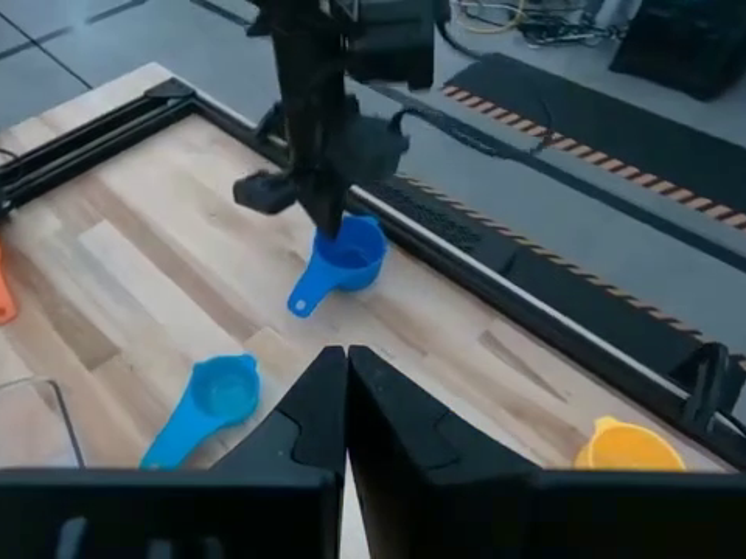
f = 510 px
Does nudging the light blue plastic measuring cup at [219, 401] toward the left edge of the picture mean closing in on the yellow cup at [627, 447] sideways?
no
A person facing toward the camera: which side of the yellow cup at [627, 447] is the light blue plastic measuring cup at [219, 401] on for them, left or right?
right
